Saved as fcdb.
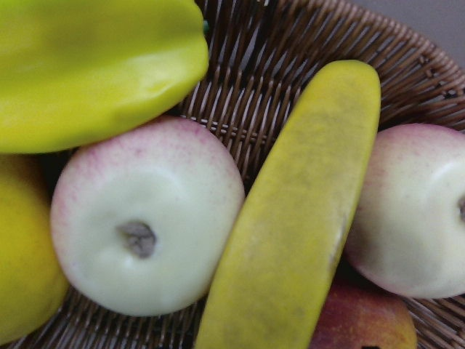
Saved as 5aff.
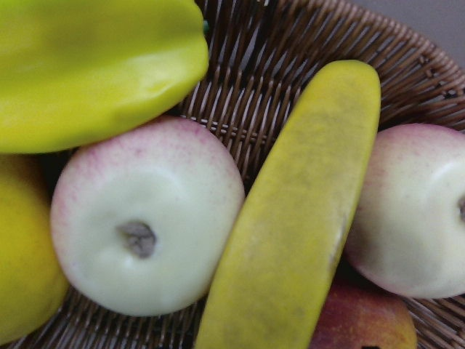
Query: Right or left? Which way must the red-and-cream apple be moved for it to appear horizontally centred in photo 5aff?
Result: Right
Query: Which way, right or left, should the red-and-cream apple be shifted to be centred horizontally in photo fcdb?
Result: Right
